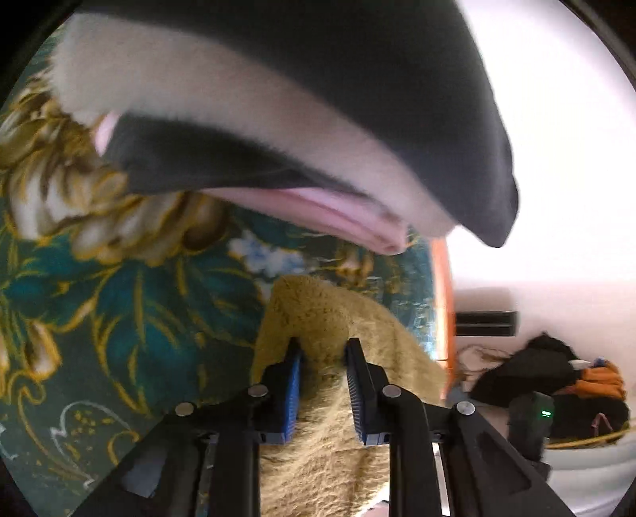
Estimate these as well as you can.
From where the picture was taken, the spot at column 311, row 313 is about 126 millimetres away.
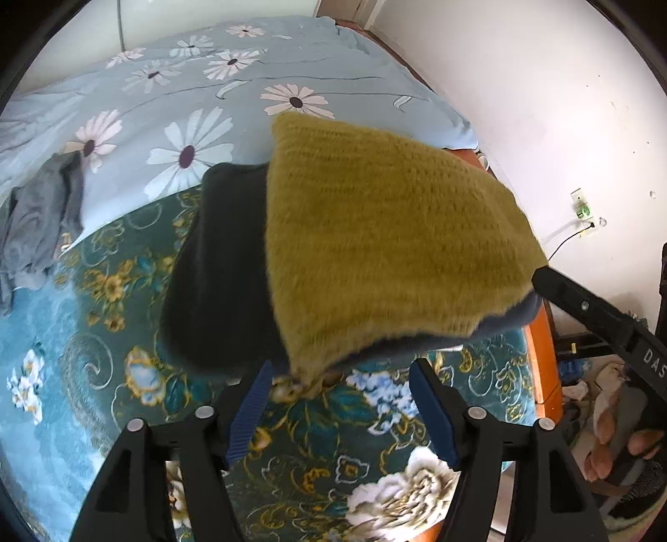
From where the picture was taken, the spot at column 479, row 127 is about 949 millimetres away.
